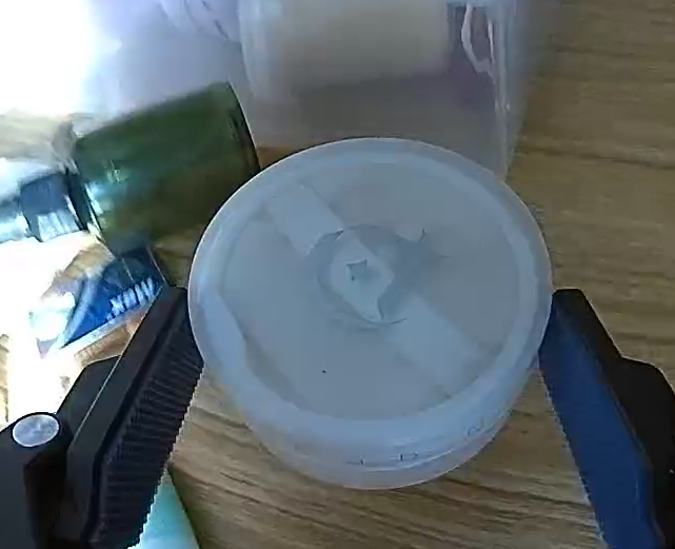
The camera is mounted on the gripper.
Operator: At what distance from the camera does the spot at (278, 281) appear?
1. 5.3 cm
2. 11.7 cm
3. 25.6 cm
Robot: 2. 11.7 cm
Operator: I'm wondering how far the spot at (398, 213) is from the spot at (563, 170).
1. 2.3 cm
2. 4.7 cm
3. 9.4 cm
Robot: 3. 9.4 cm
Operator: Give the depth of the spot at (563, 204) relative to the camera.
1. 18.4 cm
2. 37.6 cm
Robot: 1. 18.4 cm
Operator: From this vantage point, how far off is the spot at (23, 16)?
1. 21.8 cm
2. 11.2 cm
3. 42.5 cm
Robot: 1. 21.8 cm
